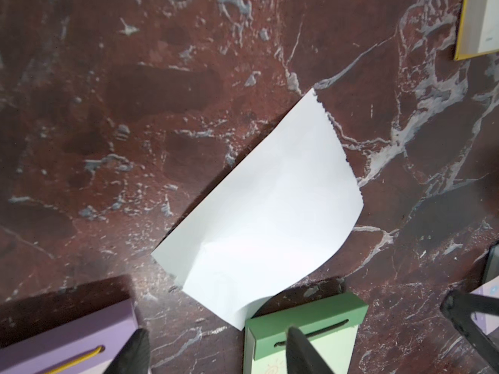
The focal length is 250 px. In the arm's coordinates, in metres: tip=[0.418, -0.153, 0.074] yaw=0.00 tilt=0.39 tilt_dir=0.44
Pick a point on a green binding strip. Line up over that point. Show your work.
Green binding strip: pixel (326, 316)
Where the gripper would land: (186, 268)
Offset right in the picture ≈ 0.096 m
Offset up in the picture ≈ -0.052 m
Picture right, in the arm's axes = (cos(yaw), sin(yaw)) = (cos(0.00), sin(0.00)) = (1.000, 0.000)
Picture up, in the arm's axes = (-sin(yaw), cos(yaw)) = (0.000, 1.000)
Move = offset right × picture right + offset up × picture up = 0.096 × (1.000, 0.000) + (-0.052) × (0.000, 1.000) = (0.096, -0.052) m
Goal = tip + move = (0.418, -0.153) + (0.096, -0.052) = (0.514, -0.205) m
Length of the move = √(0.096² + (-0.052)²) = 0.109 m
Lined up already (within 0.02 m)? 0.109 ≥ 0.02, so no
